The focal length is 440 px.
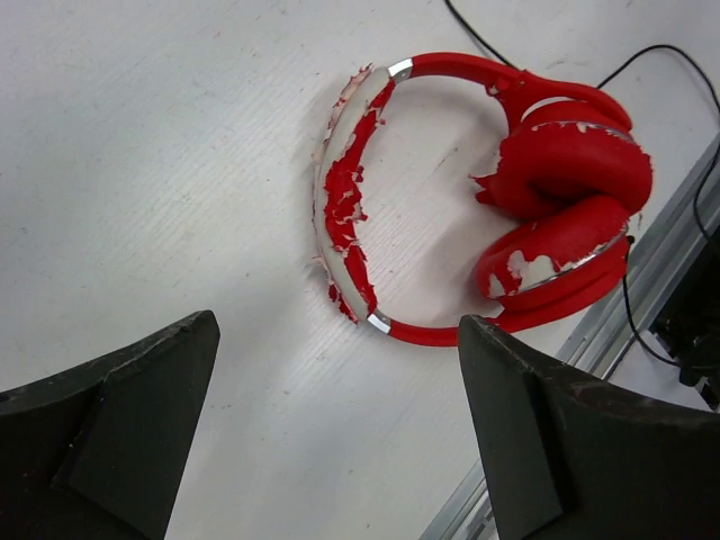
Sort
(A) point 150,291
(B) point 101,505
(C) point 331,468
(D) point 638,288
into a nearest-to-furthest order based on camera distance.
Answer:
(B) point 101,505 → (A) point 150,291 → (C) point 331,468 → (D) point 638,288

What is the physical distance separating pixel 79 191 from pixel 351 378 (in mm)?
179

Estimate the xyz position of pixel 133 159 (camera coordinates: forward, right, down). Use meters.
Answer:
(0.227, -0.113, -0.060)

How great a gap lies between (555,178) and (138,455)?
0.227m

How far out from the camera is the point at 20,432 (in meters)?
0.064

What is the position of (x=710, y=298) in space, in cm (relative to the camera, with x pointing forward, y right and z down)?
(34.8, 28.6, 2.0)

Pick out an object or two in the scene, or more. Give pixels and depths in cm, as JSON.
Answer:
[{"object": "headband", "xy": [336, 201], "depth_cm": 22.9}]

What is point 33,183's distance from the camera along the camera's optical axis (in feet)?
0.703

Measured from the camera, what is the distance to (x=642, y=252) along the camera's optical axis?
0.332 m

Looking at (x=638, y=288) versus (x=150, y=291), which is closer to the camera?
(x=150, y=291)

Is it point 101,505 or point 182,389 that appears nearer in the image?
point 101,505

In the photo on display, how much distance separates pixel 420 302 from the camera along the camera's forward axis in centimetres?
27.8

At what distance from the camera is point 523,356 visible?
0.336ft

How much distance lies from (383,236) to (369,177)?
37 millimetres

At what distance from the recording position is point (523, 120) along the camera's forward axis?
250 millimetres

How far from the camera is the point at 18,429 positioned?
0.209 ft

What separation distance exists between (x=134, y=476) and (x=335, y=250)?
0.506 feet

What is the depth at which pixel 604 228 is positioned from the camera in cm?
22.4
